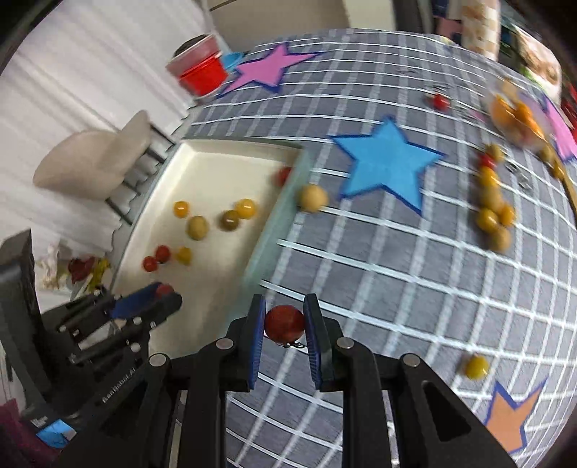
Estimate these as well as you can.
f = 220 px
i need the depth for the checked cloth at (397,288)
I need it in inches. Roughly is fine.
Answer: about 7 inches
Can you tell how far point (185,116) is from the camera? I need it in inches. Roughly is fine.
Answer: about 55 inches
camera to point (174,338) distance pls
I need it in inches. Roughly is fine.
Answer: about 9 inches
Please compare point (100,219) and point (256,104) and say which is nearer to the camera.
Answer: point (256,104)
Let me know whether point (121,198) is farther from the camera than 110 inches. Reply YES or NO.
Answer: NO
Which sits in front relative to the camera, point (201,310) or point (120,311)?
Answer: point (120,311)
